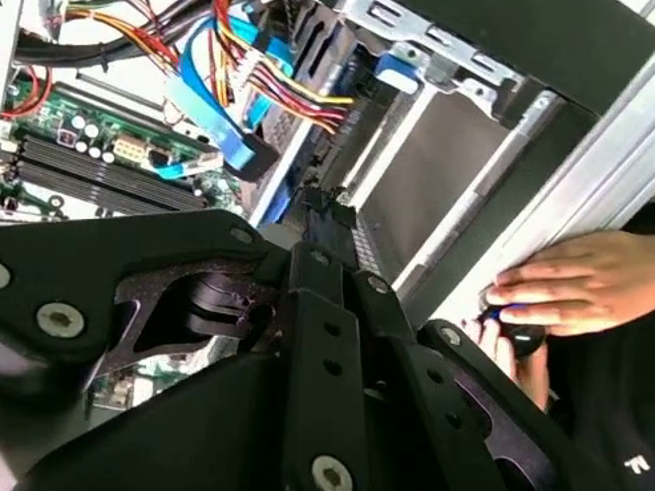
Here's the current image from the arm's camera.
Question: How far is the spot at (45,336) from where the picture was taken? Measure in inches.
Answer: The camera is separated from the spot at (45,336) by 2.5 inches.

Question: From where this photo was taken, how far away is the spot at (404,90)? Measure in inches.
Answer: The estimated depth of the spot at (404,90) from the camera is 8.5 inches.

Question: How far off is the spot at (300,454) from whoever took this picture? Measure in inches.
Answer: In camera coordinates, the spot at (300,454) has a depth of 2.5 inches.

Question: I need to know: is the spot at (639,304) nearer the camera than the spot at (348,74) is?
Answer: no

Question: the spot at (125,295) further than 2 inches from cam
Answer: yes

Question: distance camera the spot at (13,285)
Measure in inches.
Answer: Along the camera's viewing axis, the spot at (13,285) is 2.7 inches out.

